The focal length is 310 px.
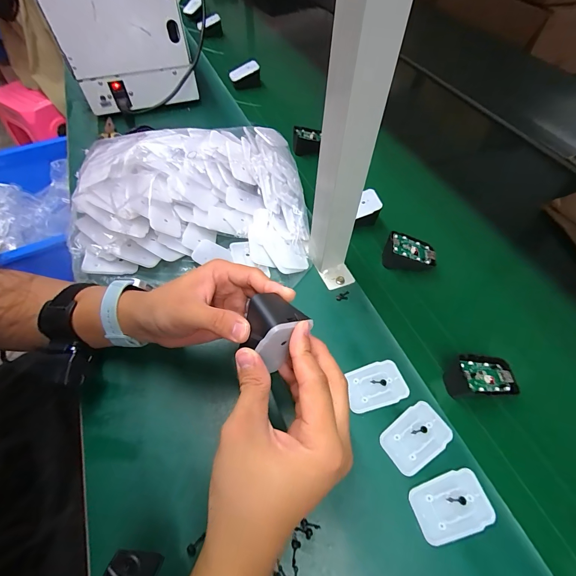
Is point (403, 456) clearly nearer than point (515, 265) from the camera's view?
Yes

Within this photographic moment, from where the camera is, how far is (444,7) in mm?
1266

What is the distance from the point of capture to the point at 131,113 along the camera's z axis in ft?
2.093

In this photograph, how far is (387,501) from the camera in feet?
0.921

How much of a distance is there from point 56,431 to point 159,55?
0.671m

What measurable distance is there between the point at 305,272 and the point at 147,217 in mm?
223

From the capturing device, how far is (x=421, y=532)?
0.268 metres

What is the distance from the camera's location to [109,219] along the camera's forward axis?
40.9 centimetres

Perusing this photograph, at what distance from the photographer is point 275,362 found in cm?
26.7

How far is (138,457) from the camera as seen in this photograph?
11.94 inches

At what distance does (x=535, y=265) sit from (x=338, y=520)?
0.414m

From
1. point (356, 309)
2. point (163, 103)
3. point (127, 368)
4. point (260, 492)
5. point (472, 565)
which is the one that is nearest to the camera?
point (260, 492)

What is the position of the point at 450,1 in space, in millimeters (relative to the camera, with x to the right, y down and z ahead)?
(644, -1136, 1245)

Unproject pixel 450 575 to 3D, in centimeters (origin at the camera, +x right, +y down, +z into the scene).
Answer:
(13.2, 23.3, 25.4)

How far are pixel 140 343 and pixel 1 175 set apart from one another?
2.689 feet

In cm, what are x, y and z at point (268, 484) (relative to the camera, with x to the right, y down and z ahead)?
(-1.1, 11.5, 18.4)

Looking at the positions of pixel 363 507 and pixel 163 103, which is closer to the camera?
pixel 363 507

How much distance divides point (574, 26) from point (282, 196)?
4.513 ft

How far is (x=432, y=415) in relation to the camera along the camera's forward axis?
322 millimetres

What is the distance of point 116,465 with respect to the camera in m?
0.296

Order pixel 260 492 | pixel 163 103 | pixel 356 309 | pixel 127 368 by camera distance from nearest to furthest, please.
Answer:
pixel 260 492
pixel 127 368
pixel 356 309
pixel 163 103

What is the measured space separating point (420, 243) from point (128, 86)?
62.0 cm

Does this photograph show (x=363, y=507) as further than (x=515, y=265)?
No
